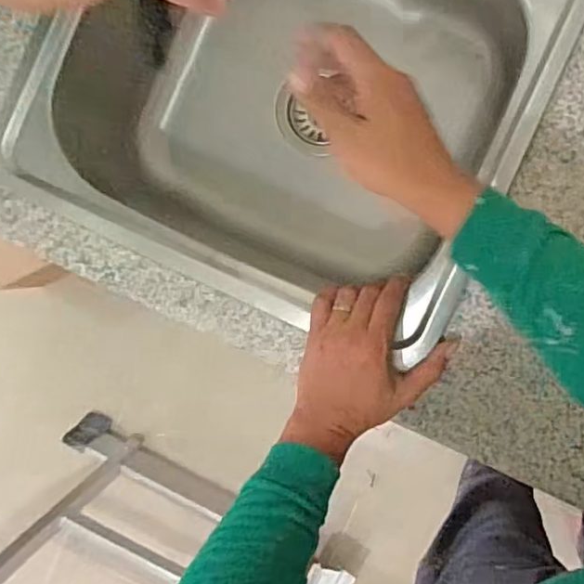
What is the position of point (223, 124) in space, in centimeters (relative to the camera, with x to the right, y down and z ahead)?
(-7.2, -19.5, 73.3)

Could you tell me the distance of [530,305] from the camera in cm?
36.6

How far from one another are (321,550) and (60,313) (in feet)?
3.242

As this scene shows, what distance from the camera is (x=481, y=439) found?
0.553 metres

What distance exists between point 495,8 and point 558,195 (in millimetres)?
230

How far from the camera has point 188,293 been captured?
0.619 m

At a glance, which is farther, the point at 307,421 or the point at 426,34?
the point at 426,34

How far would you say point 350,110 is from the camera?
15.90 inches

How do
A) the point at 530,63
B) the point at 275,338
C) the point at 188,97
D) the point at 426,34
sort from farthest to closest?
the point at 188,97, the point at 426,34, the point at 275,338, the point at 530,63

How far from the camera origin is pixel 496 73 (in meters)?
0.640

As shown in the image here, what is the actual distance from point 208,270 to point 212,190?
0.158 metres

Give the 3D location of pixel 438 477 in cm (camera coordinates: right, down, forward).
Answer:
(36.3, 45.2, 145.6)

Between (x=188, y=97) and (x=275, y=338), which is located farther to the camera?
(x=188, y=97)

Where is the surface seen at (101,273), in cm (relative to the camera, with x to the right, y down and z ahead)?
(-17.4, -2.0, 64.2)

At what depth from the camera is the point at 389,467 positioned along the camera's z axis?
1.467 m

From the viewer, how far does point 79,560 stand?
1.742m

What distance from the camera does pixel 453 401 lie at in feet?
1.825

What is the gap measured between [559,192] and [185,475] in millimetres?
1320

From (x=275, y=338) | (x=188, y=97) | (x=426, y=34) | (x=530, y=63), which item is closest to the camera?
(x=530, y=63)

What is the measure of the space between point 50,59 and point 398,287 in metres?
0.393

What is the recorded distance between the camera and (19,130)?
64.7 cm

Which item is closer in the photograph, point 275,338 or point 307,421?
point 307,421

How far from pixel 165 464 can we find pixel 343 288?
1.154m
